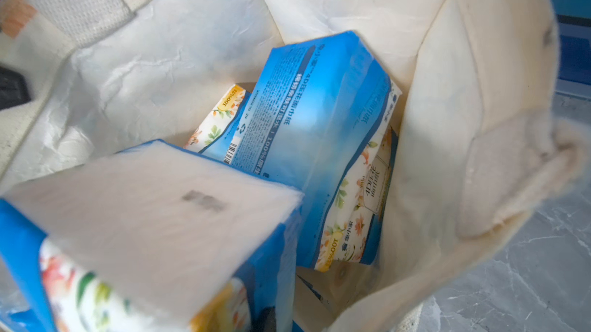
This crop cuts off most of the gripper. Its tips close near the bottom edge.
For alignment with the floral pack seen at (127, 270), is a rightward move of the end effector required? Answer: No.
